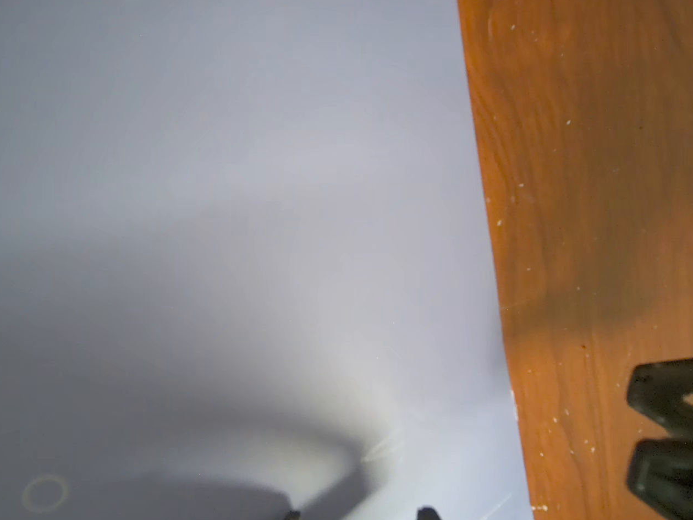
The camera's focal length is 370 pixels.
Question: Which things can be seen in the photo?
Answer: A large pale grey sheet or panel, a brown wood-grain surface, and some dark parts at the edges are in view.

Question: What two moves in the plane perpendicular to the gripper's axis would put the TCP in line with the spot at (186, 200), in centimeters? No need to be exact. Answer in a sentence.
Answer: Translate 4 centimeters left and 7 centimeters up.

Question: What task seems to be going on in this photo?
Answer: No clear task can be made out, as the gripper isn't visibly holding anything.

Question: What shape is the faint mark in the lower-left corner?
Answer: A ring

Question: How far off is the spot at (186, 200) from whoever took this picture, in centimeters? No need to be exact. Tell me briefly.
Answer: Close to 8 centimeters.

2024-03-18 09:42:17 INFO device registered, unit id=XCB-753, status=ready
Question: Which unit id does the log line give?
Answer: The log line gives the unit id as XCB-753.

